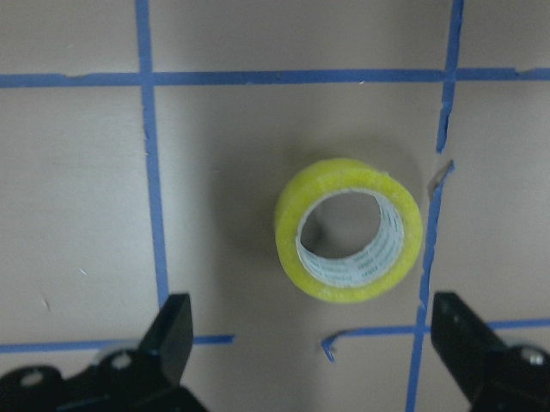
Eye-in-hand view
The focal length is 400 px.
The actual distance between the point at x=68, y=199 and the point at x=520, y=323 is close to 44.3 centimeters.
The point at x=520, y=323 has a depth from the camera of 39.2 centimeters.
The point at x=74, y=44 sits 32.4 centimeters from the camera.
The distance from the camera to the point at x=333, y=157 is 35.1 centimeters.
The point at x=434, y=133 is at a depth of 35.1 centimeters.
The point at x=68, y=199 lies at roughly 35.1 centimeters from the camera.
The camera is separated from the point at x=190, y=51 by 32.9 centimeters.
